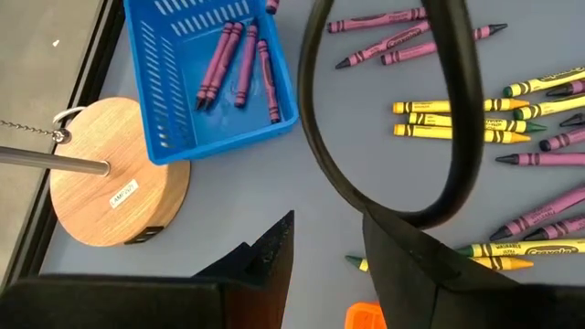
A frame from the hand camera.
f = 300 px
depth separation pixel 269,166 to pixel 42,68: 125.2cm.
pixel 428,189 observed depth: 22.3cm.
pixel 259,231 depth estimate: 25.7cm.
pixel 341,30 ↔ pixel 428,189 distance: 15.3cm.
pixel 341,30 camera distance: 25.8cm.
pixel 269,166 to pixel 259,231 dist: 5.7cm.
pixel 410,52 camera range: 23.4cm.
